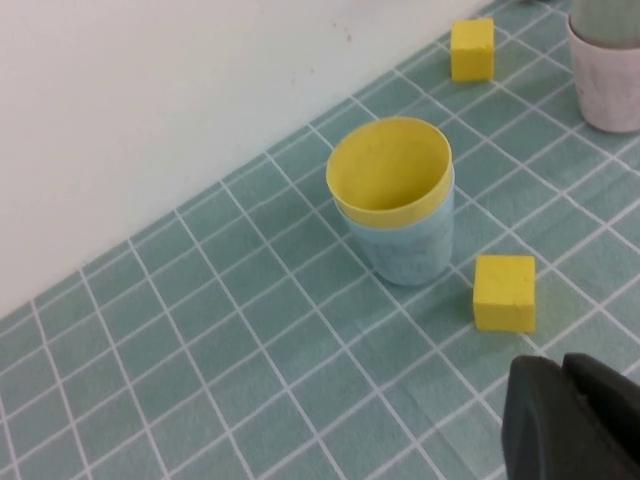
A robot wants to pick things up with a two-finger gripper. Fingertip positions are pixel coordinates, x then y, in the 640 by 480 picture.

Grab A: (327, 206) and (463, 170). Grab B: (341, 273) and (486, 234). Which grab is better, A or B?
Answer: A

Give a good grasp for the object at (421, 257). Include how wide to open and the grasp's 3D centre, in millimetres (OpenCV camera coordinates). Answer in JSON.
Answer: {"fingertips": [[326, 210], [465, 171]], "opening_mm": 90, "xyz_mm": [46, -35, 385]}

